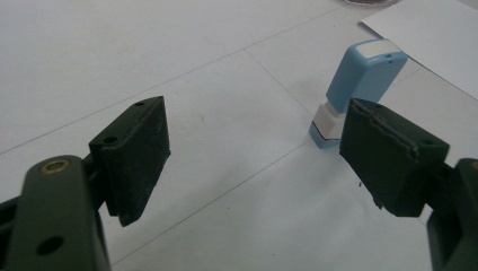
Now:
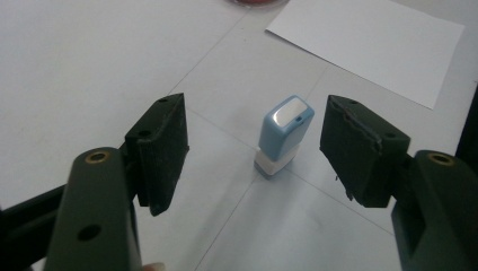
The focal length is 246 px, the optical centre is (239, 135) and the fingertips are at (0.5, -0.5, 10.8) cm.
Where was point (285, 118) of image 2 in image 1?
[372, 51]
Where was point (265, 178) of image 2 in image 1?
[317, 146]
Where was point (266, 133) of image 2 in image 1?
[343, 68]
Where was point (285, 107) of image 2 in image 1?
[372, 44]
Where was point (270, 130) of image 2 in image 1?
[350, 60]
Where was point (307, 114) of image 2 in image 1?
[399, 56]
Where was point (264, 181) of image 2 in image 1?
[315, 149]
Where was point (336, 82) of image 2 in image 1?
[425, 86]
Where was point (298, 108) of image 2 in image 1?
[388, 48]
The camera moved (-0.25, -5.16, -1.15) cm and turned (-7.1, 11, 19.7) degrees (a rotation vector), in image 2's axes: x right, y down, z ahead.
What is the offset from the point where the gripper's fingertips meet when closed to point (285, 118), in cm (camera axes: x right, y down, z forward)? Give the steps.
Match in image 1: (372, 51)
Lens distortion: small
Corrected for the turn = (372, 51) rotated by (7.1, -11, -19.7) degrees = (283, -9)
Disparity in y = -9 - 118 = -127 px
Pixels from centre = -9 - 135 = -144 px
Depth = (focal length * move down - pixels from centre * move ahead) / disparity = (246 * (-5.16) - (-144) * (-1.15)) / (-127) = (-1269.36 - 165.6) / (-127) = -1434.96 / (-127) = 11.3 cm
Right of the camera = (x - centre x) * depth / focal length = (285 - 239) * 11.3 / 246 = 2.1 cm
Down from the camera = (y - centre y) * depth / focal length = (118 - 135) * 11.3 / 246 = -0.8 cm
From the fingertips = (right, down, depth) - fingertips = (2.1, -0.8, 11.3) - (0.5, -0.5, 10.8) = (1.6, -0.3, 0.5) cm
Would closing now pinch that exact spot? maybe
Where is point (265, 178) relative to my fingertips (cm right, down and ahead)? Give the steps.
Match in image 1: (317, 146)
Lens distortion: small
Corrected for the turn = (317, 146) rotated by (7.1, -11, -19.7) degrees = (263, 98)
Disparity in y = 98 - 178 = -80 px
Pixels from centre = 98 - 135 = -37 px
Depth = (focal length * move down - pixels from centre * move ahead) / disparity = (246 * (-5.16) - (-37) * (-1.15)) / (-80) = (-1269.36 - 42.55) / (-80) = -1311.91 / (-80) = 16.4 cm
Right of the camera = (x - centre x) * depth / focal length = (265 - 239) * 16.4 / 246 = 1.7 cm
Down from the camera = (y - centre y) * depth / focal length = (178 - 135) * 16.4 / 246 = 2.9 cm
From the fingertips = (right, down, depth) - fingertips = (1.7, 2.9, 16.4) - (0.5, -0.5, 10.8) = (1.2, 3.4, 5.6) cm
Would closing now pinch that exact spot? no
